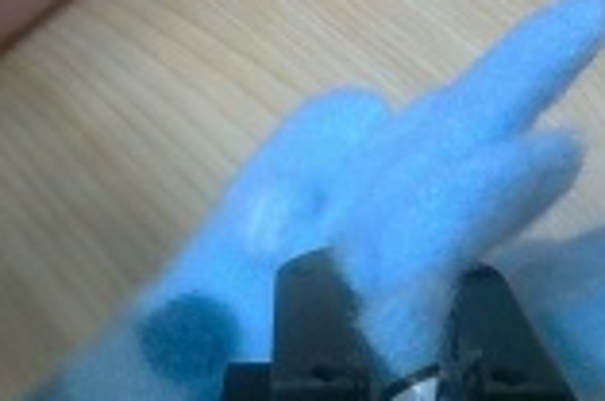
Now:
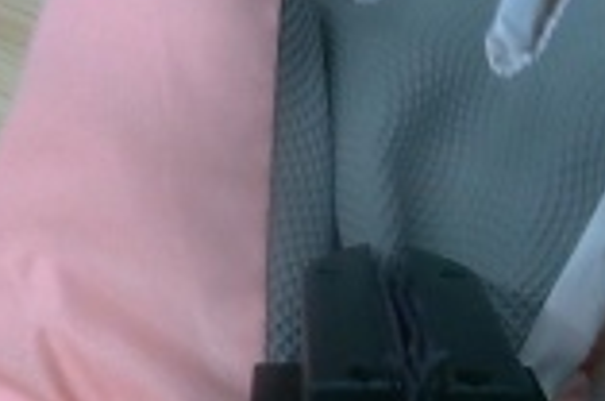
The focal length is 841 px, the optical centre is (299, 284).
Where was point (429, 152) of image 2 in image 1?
out of view
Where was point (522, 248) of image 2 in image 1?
out of view
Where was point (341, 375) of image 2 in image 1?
on the gripper
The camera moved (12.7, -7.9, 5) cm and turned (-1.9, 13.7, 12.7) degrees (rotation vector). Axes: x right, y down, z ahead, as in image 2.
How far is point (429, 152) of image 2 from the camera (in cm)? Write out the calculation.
In image 1: out of view, so can't triangulate
Estimated depth ≈ 12.4 cm
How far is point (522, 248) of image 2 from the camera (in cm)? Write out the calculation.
In image 1: out of view, so can't triangulate
Estimated depth ≈ 11.0 cm
